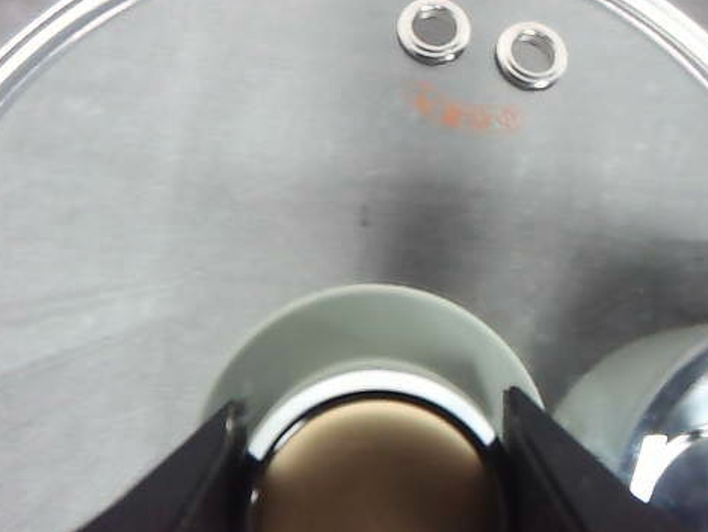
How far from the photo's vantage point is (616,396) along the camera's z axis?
365 millimetres

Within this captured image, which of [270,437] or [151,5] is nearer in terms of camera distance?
[270,437]

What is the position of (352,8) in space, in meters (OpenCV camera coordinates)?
(-0.001, -0.198, 0.524)

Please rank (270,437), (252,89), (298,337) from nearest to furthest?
(270,437)
(298,337)
(252,89)

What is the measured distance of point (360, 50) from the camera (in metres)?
0.52

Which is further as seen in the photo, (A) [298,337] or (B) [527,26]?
(B) [527,26]

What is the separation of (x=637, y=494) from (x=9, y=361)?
0.46 metres

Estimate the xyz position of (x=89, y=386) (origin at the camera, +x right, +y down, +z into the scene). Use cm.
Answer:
(-16.8, 7.6, 45.0)

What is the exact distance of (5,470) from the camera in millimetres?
436

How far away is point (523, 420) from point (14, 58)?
14.6 centimetres

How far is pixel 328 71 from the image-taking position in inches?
20.08

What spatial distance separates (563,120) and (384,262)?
174 mm

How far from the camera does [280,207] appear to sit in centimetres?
48.2

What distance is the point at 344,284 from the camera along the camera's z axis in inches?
18.46

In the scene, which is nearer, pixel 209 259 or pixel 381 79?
pixel 209 259

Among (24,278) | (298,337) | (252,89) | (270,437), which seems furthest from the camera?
(252,89)

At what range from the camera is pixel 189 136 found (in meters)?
0.49

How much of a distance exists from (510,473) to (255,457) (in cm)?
3.3

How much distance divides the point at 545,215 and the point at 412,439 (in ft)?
1.39

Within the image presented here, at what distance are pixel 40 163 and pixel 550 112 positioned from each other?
36.7cm

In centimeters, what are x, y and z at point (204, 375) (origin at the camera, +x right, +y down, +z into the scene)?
(-9.7, 7.1, 45.3)

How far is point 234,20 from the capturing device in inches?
20.50

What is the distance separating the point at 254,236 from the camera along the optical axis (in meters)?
0.48
